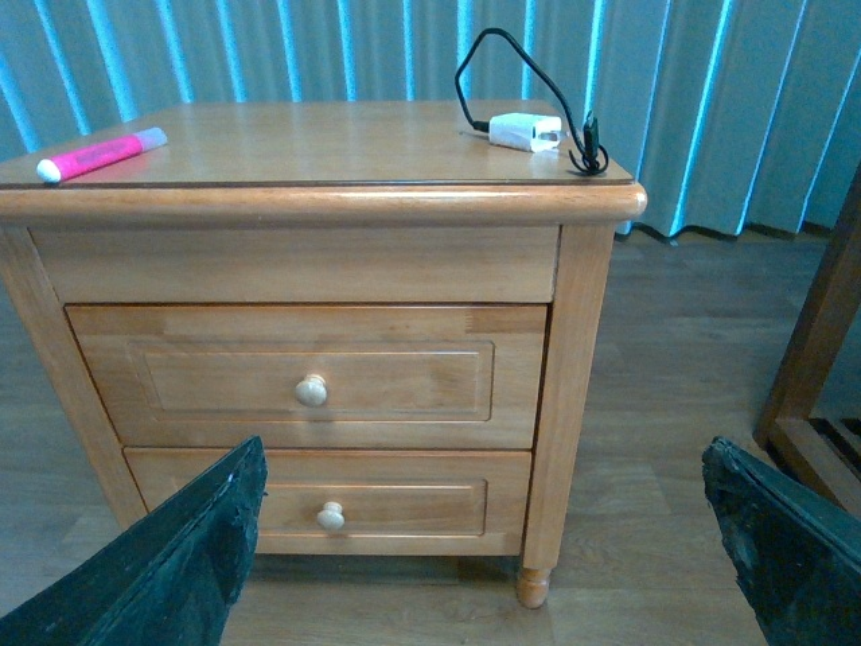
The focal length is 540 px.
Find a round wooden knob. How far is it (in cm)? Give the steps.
Position in the image: (311, 390)
Edges: (301, 403), (325, 379)
Span in pixels = sqrt((325 - 301)**2 + (403 - 379)**2) = 34 px
Real span ~ 2.6 cm
Distance = focal length * real span / span in pixels = 540 * 2.6 / 34 = 41.3 cm
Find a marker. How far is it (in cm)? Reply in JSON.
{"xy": [101, 154], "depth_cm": 39.3}
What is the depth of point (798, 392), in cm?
77.1
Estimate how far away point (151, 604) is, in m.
0.065
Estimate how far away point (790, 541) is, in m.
0.078
